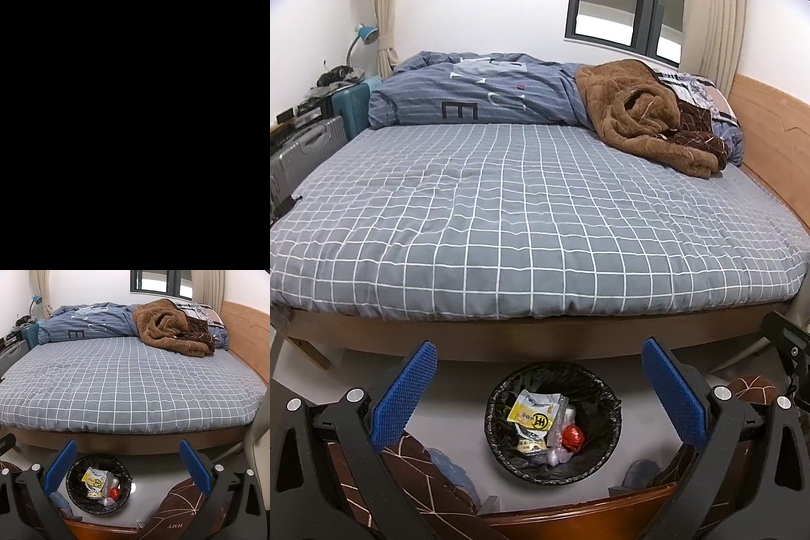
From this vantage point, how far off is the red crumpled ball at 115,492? 0.524m
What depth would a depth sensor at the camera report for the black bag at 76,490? 0.444m
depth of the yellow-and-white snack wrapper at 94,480 0.536m
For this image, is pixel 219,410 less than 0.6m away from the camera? Yes
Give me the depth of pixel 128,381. 0.492m
